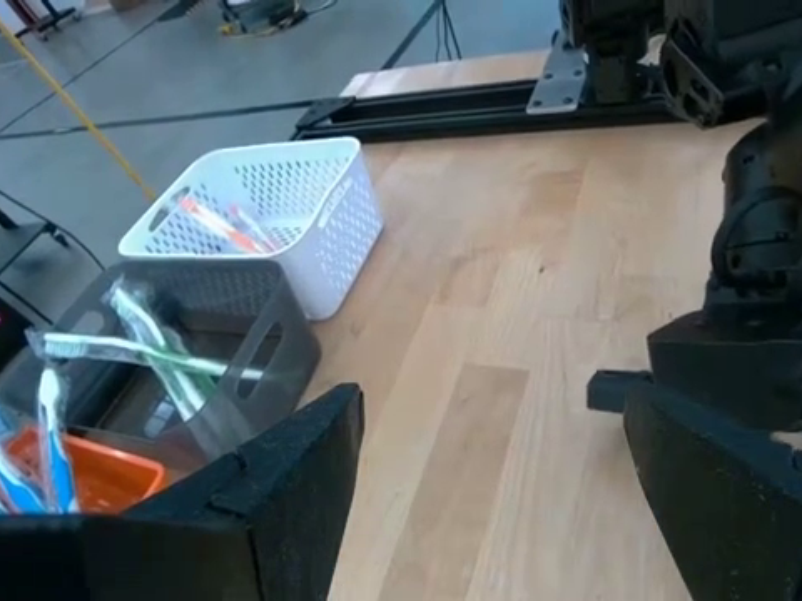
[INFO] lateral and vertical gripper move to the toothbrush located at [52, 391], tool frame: 282 mm left, 129 mm down.
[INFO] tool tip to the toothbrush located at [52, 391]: 388 mm.
